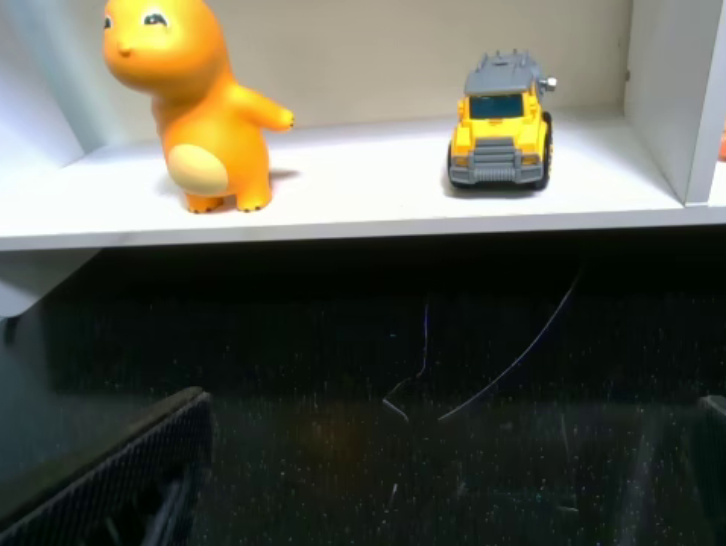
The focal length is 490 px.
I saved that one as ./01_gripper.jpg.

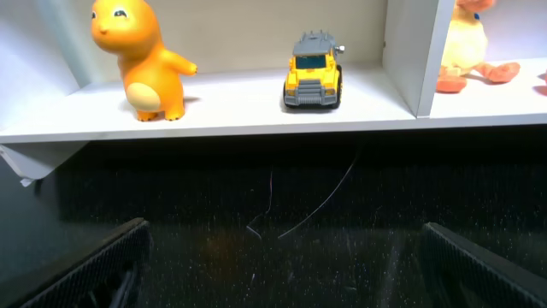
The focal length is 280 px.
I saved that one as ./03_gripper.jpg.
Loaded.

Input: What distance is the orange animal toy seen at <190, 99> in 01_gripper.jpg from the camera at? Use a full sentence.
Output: The orange animal toy seen at <190, 99> in 01_gripper.jpg appears at a camera distance of 11.7 inches.
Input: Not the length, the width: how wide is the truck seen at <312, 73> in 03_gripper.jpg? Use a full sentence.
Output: To fit around the truck seen at <312, 73> in 03_gripper.jpg, the fingers should spread 2.2 inches.
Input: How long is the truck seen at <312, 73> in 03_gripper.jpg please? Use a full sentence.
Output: Tip to tip, the truck seen at <312, 73> in 03_gripper.jpg measures about 3.3 inches.
